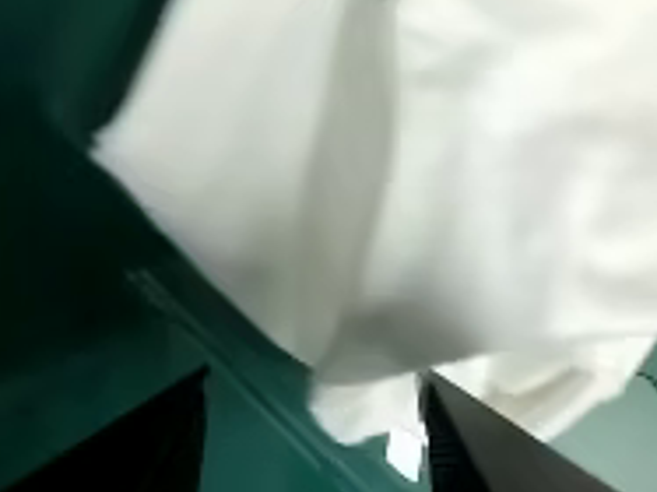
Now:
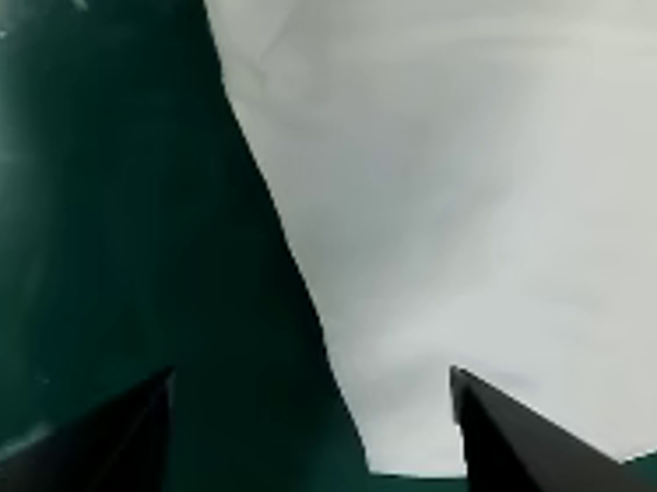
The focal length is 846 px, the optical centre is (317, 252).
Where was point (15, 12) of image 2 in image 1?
out of view
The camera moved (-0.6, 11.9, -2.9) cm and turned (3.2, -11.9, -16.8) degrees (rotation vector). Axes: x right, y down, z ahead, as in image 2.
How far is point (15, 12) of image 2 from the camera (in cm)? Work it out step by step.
In image 1: out of view, so can't triangulate
Depth by eye: about 21.2 cm
